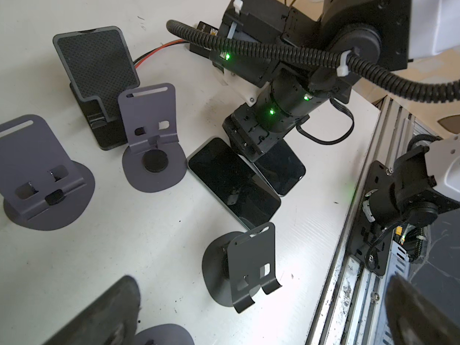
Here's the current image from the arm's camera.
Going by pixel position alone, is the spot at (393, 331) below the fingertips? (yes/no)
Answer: Yes.
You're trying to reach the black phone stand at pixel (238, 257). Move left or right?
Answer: Left.
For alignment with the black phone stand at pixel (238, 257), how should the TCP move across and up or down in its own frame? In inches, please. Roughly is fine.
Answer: Left by 1 inch; down by 5 inches.
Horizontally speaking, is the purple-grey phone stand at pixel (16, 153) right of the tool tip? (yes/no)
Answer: No.
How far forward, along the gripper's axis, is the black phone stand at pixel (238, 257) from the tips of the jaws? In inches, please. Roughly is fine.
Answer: 5 inches.
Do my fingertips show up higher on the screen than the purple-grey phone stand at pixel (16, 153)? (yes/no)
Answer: No.
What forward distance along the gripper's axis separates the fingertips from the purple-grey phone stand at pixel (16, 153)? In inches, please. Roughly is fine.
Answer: 5 inches.
